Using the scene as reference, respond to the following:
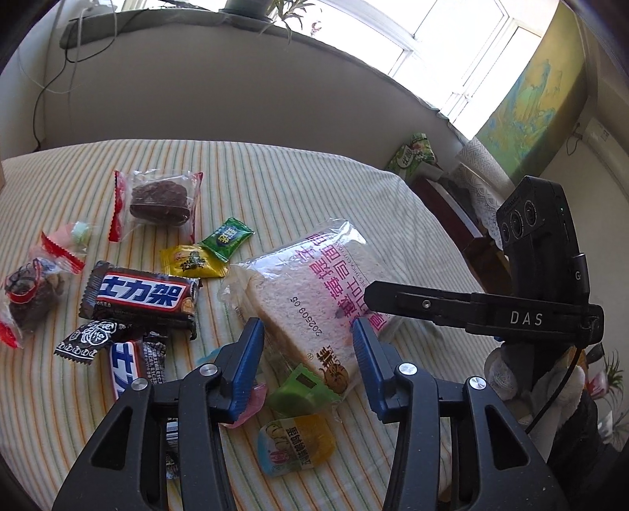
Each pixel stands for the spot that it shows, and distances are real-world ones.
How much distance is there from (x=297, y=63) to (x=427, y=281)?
570 millimetres

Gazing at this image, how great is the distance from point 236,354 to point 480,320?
107 mm

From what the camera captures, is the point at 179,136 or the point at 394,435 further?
the point at 179,136

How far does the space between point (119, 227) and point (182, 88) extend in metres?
0.47

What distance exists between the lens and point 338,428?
0.12 meters

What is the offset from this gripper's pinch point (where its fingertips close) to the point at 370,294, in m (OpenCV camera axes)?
(0.036, -0.015, 0.010)

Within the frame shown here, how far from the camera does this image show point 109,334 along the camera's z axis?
8.4 centimetres

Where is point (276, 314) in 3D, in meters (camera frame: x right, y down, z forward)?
(-0.016, 0.025, 0.114)

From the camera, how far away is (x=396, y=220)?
31.4 centimetres

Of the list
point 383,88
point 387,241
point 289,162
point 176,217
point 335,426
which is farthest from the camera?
point 383,88

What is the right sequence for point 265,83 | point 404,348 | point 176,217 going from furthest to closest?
1. point 265,83
2. point 404,348
3. point 176,217

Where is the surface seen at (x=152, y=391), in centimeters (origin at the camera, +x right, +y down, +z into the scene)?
(-5.4, 4.4, 6.1)

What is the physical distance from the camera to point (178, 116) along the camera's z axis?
436 millimetres

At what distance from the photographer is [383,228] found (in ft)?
0.93

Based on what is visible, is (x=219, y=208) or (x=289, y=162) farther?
(x=289, y=162)

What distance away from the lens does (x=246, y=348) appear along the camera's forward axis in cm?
9.2

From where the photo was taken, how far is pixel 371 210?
298 millimetres

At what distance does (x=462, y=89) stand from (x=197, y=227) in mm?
2273

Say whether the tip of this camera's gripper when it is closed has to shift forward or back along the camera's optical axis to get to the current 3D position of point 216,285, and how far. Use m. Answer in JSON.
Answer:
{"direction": "forward", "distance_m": 0.023}

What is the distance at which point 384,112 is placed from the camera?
65.3 cm

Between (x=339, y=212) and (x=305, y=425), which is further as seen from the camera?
(x=339, y=212)

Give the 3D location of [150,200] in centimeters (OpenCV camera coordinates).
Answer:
(-10.7, -4.1, 13.3)

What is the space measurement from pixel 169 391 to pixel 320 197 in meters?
0.24

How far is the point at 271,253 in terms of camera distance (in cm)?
13.5

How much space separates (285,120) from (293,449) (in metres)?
0.68

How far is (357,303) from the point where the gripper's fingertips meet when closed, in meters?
0.03

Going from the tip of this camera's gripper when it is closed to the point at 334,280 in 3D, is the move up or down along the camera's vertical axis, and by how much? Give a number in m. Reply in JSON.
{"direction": "up", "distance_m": 0.024}
